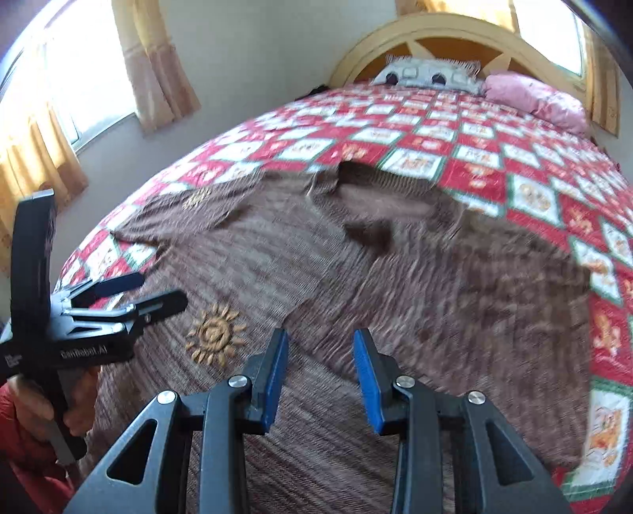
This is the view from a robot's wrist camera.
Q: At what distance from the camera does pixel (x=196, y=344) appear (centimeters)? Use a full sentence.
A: Along the camera's viewing axis, pixel (x=196, y=344) is 16.7 cm out.
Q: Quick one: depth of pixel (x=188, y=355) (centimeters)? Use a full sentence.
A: From where the picture was taken, pixel (x=188, y=355) is about 16.1 cm away.
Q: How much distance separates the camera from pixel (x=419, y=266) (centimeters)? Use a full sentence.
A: The camera depth at pixel (x=419, y=266) is 17.7 cm.
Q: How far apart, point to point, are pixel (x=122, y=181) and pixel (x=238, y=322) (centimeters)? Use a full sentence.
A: The distance of pixel (x=122, y=181) from pixel (x=238, y=322) is about 149.0 cm.
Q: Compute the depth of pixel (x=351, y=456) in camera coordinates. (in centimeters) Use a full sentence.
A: The depth of pixel (x=351, y=456) is 9.8 cm.
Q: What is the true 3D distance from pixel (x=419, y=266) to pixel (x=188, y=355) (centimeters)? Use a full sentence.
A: Pixel (x=188, y=355) lies at a distance from pixel (x=419, y=266) of about 19.2 cm.
